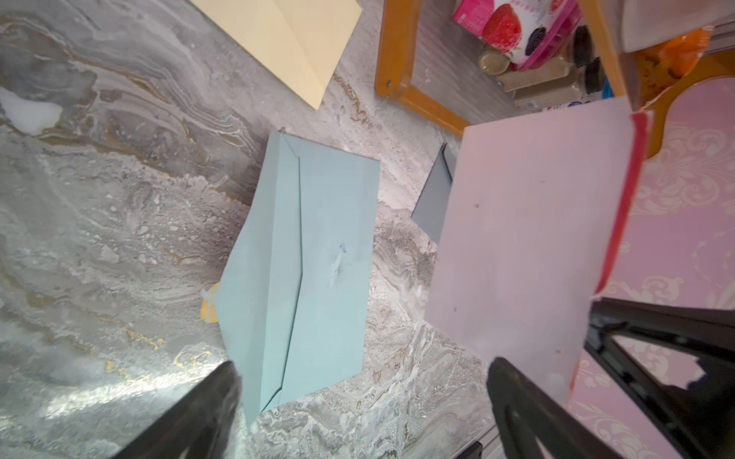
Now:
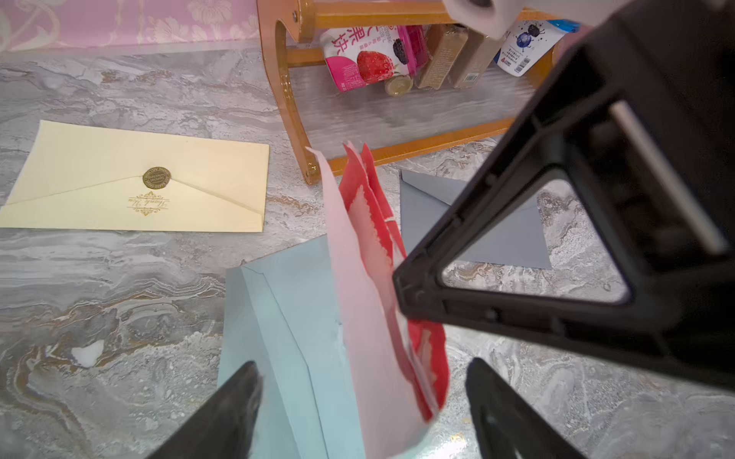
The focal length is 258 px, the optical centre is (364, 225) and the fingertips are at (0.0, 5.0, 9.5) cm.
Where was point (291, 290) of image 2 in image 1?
[318, 192]
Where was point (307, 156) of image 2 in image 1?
[405, 68]
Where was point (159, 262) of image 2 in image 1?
[182, 53]
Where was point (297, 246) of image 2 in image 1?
[340, 151]
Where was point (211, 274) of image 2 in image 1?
[243, 119]
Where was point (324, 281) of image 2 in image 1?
[349, 203]
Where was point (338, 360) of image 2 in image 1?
[328, 282]
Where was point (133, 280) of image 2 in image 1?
[135, 50]
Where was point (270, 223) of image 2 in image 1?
[325, 106]
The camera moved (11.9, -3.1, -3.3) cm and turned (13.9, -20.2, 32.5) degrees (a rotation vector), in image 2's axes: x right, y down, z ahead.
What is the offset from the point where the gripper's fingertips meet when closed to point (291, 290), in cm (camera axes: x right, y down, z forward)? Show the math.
Match in image 1: (318, 192)
Lens distortion: small
Corrected for the turn = (318, 192) rotated by (-13.9, 20.2, -32.5) degrees = (413, 257)
Disparity in x = 413 − 291 = 122 px
Pixels from centre = 413 − 364 = 49 px
Depth = (focal length × move right − pixels from centre × move ahead) / disparity = (258 × 11.9 − 49 × (-3.3)) / 122 = (3070.2 − (-161.7)) / 122 = 3231.9 / 122 = 26.5 cm
Right of the camera ≈ -7.5 cm
Down from the camera ≈ 6.2 cm
From the fingertips = (right, down, depth) − fingertips = (-7.5, 6.2, 26.5) − (0.0, 5.0, 9.5) = (-7.5, 1.2, 17.0) cm
Between the fingers? no
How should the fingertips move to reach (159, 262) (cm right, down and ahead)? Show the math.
Match in image 1: (182, 53)
Lens distortion: small
Corrected for the turn = (182, 53) rotated by (-13.9, 20.2, -32.5) degrees = (268, 221)
Disparity in x = 268 − 159 = 109 px
Pixels from centre = 268 − 364 = -96 px
Depth = (focal length × move right − pixels from centre × move ahead) / disparity = (258 × 11.9 − (-96) × (-3.3)) / 109 = (3070.2 − 316.8) / 109 = 2753.4 / 109 = 25.3 cm
Right of the camera ≈ -20.2 cm
Down from the camera ≈ 3.4 cm
From the fingertips = (right, down, depth) − fingertips = (-20.2, 3.4, 25.3) − (0.0, 5.0, 9.5) = (-20.2, -1.6, 15.8) cm
Between the fingers? no
